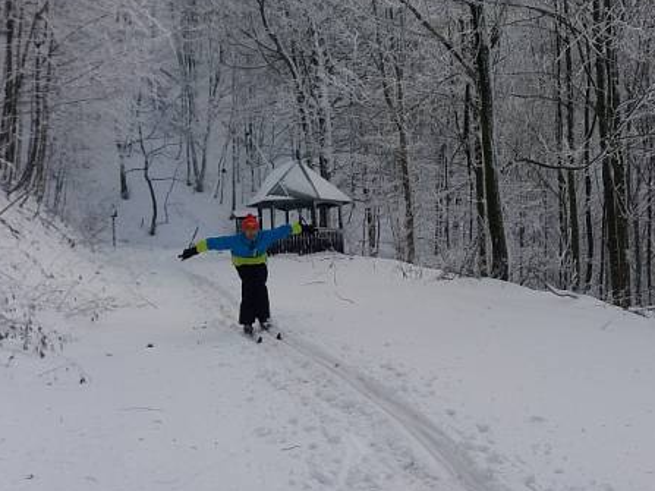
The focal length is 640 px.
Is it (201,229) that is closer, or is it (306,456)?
(306,456)

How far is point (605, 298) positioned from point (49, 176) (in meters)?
31.2

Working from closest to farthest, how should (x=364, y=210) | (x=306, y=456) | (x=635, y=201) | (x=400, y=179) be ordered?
(x=306, y=456) → (x=635, y=201) → (x=400, y=179) → (x=364, y=210)

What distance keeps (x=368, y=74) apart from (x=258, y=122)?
21901mm

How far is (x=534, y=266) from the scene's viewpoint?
16208 mm

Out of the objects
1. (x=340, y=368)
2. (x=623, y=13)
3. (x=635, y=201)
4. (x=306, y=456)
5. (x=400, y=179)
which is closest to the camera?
(x=306, y=456)

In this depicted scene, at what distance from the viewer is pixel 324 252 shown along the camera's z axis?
23975 mm

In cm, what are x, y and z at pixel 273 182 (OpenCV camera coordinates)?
(-208, -247, 2550)

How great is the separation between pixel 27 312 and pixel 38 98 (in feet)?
37.5

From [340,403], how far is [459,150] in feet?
63.8

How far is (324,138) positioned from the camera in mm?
27236

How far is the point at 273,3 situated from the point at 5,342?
24.8m

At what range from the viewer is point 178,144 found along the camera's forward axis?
49879mm

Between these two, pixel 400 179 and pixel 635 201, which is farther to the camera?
pixel 400 179

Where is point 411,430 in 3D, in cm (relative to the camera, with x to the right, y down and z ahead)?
(68, 149, 507)

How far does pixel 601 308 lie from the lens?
9472 mm

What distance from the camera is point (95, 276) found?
15120mm

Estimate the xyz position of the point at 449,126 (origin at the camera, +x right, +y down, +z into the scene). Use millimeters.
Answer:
(4613, -4470, 23905)

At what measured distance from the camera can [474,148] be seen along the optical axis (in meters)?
19.5

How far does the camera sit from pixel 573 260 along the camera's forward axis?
17.3m

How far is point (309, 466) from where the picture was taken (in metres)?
4.34

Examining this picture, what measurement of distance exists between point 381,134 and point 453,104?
13.6 feet
